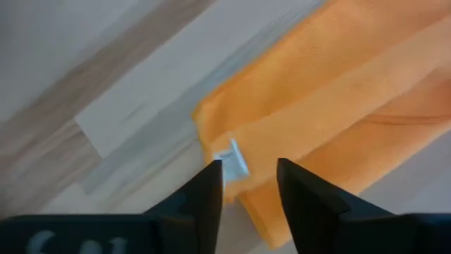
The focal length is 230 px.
Prompt: In the wrist cam view, is the orange towel seen at (335, 105) up or down from where the gripper points, and by how much, in cm? Return JSON. Use signs: + is up.
Response: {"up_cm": 1.6}

Prompt: Is the orange towel seen at (335, 105) beyond where the jaws end up after a 12 cm advance along their pointing direction? Return JSON.
Response: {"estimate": false}

Prompt: The gripper needs to line up with the orange towel seen at (335, 105); what side-to-side move does that take, in cm? Return JSON. Use signs: + is right.
Response: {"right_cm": 6.7}

